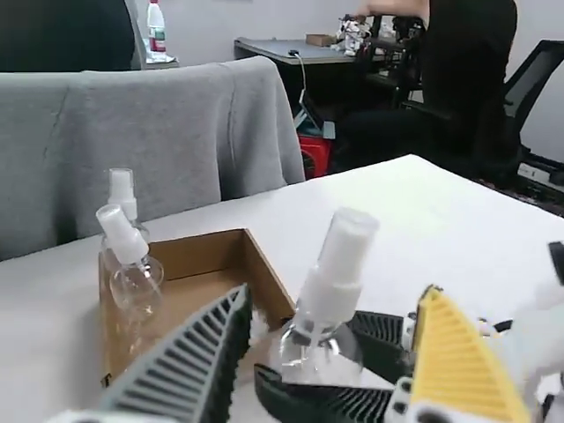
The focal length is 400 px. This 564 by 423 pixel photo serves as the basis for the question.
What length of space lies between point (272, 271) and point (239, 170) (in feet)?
0.842

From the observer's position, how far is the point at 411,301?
42.1 centimetres

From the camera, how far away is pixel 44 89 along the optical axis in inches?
15.73

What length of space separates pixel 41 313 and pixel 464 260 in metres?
0.468

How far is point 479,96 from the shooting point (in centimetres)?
145.6

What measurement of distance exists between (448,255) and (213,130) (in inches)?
13.01

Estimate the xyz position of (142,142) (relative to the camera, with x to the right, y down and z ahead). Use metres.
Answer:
(-0.159, -0.080, 0.452)

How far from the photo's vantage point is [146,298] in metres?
0.318

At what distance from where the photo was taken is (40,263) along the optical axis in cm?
45.4

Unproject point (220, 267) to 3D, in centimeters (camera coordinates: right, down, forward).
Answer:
(-7.1, 6.1, 45.0)

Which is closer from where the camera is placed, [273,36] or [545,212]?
[545,212]

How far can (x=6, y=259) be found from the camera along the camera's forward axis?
0.457 meters

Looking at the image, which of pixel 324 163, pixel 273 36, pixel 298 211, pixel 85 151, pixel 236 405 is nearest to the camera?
pixel 236 405

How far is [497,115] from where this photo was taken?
148.3cm

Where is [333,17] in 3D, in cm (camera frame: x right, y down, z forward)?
(33.2, -129.0, 262.7)

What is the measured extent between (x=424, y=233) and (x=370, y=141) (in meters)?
1.354

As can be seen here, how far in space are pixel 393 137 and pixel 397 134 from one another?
0.021 metres

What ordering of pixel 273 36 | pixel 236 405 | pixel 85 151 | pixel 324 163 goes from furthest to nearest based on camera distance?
1. pixel 273 36
2. pixel 324 163
3. pixel 85 151
4. pixel 236 405

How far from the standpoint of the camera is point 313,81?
7.140ft

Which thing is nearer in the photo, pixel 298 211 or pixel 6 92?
pixel 6 92

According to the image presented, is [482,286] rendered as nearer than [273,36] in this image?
Yes

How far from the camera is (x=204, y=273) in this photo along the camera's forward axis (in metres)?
0.444

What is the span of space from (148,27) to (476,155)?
4.503 feet
